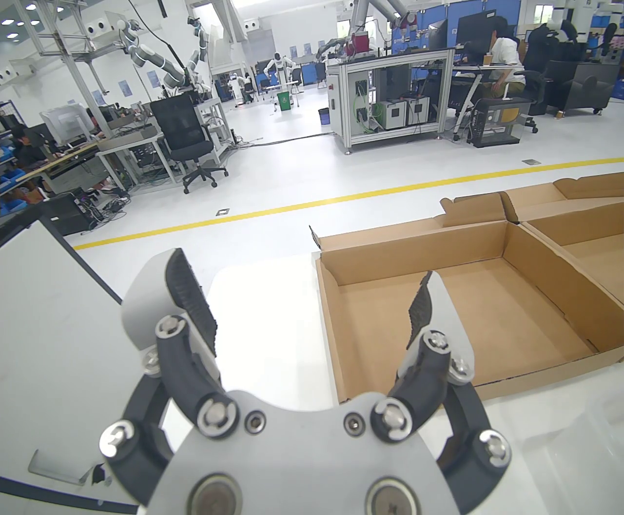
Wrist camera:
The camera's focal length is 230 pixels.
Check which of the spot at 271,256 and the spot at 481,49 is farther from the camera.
spot at 481,49

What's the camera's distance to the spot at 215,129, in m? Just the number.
3.67

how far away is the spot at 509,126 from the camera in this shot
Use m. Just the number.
2.45

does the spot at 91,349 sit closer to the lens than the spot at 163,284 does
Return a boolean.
False

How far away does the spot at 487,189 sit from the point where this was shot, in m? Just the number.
1.88

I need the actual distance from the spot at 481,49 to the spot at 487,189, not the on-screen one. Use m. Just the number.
1.76

